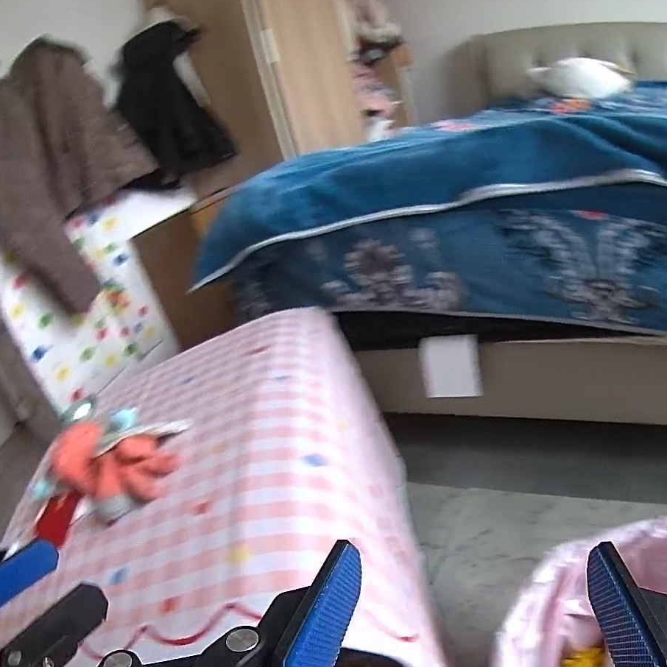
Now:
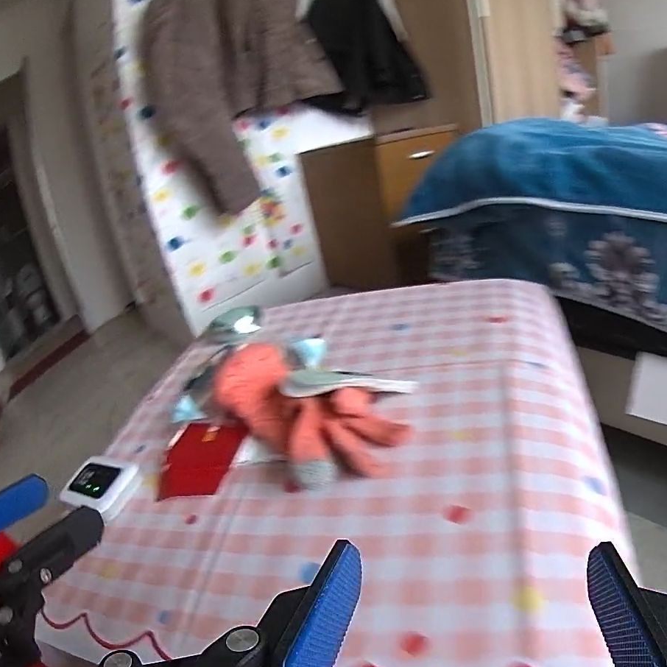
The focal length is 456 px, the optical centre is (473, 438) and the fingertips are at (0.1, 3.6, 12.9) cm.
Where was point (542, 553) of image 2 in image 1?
[254, 520]
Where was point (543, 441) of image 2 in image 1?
[272, 437]
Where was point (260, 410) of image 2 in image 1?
[86, 474]
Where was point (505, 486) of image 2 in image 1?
[234, 479]
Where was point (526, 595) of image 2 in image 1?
[236, 553]
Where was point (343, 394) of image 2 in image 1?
[127, 443]
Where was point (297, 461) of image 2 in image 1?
[101, 503]
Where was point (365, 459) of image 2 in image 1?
[146, 487]
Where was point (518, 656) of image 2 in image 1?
[228, 598]
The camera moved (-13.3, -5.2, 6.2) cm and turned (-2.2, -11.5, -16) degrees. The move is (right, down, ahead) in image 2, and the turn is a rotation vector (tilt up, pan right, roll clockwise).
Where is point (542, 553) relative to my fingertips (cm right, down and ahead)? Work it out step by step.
In image 1: (254, 520)
Lens distortion: too large to triangulate
Depth by eye ≈ 23.4 cm
Right of the camera ≈ 3.7 cm
Down from the camera ≈ 6.1 cm
Offset = (right, down, depth) − fingertips = (3.7, 6.1, 23.4) − (0.1, 3.6, 12.9) = (3.6, 2.5, 10.5) cm
Between the fingers? no
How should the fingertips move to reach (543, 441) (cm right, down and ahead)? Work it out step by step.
In image 1: (272, 437)
Lens distortion: too large to triangulate
Depth by eye ≈ 30.4 cm
Right of the camera = (x − centre x) × depth ÷ focal length = (543 − 473) × 30.4 ÷ 456 = 4.7 cm
Down from the camera = (y − centre y) × depth ÷ focal length = (441 − 438) × 30.4 ÷ 456 = 0.2 cm
Offset = (right, down, depth) − fingertips = (4.7, 0.2, 30.4) − (0.1, 3.6, 12.9) = (4.6, -3.4, 17.5) cm
Between the fingers? no
